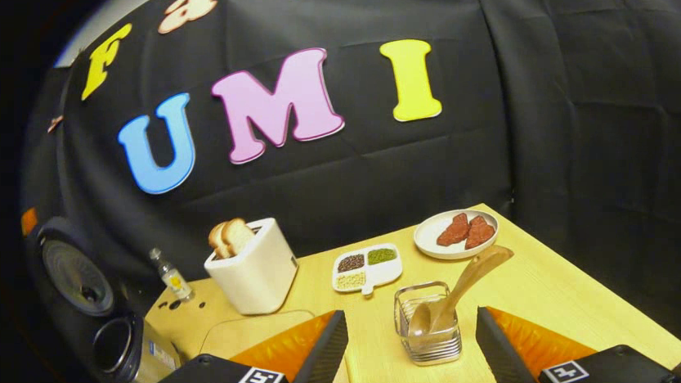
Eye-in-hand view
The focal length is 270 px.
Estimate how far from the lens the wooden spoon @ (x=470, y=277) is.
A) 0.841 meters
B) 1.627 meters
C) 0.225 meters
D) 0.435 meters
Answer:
C) 0.225 meters
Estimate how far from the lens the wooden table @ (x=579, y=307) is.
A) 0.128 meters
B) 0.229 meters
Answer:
B) 0.229 meters
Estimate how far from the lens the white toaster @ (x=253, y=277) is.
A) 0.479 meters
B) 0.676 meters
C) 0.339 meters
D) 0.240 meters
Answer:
A) 0.479 meters
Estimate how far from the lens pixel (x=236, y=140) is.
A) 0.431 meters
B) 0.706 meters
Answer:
B) 0.706 meters
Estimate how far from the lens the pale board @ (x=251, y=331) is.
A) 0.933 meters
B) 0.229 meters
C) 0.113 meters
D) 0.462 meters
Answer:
D) 0.462 meters
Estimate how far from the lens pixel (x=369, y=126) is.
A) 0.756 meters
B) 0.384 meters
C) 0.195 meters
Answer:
A) 0.756 meters
